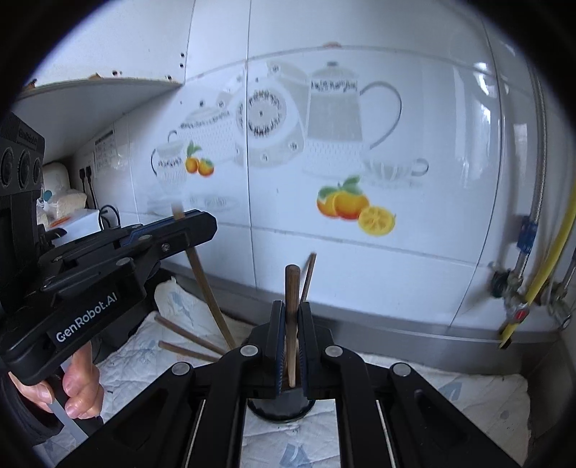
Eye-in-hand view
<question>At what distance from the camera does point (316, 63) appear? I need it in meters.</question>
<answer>0.195 meters.</answer>
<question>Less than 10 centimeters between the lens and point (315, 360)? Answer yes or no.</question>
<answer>Yes.</answer>
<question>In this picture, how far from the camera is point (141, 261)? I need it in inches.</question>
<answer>3.3 inches.</answer>
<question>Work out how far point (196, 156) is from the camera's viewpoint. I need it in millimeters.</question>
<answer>310 millimeters.</answer>
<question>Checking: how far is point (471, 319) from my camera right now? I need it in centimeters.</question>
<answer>24.4 centimeters.</answer>
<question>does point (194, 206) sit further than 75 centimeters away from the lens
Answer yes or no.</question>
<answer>No.</answer>
